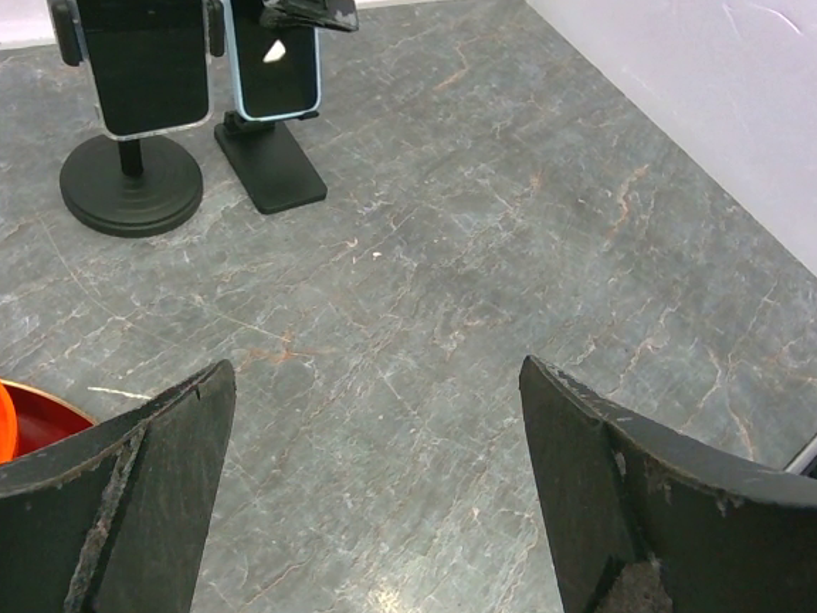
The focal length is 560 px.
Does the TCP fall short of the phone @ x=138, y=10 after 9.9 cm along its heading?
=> yep
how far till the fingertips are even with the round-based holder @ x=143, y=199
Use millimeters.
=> 276 mm
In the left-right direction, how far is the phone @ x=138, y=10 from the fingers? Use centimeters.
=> left 13.7 cm
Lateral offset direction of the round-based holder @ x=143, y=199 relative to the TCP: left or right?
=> left
